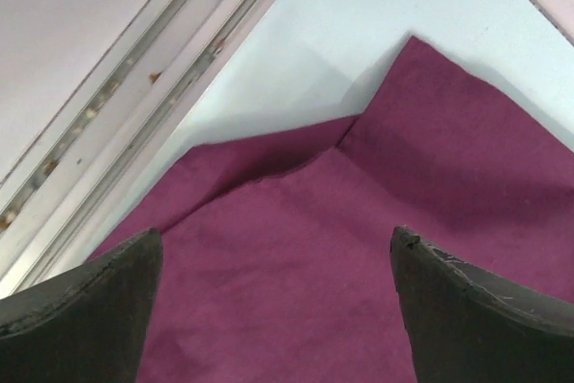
For the fingertips to be even with the cloth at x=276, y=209, the arm must advance 0.055 m.
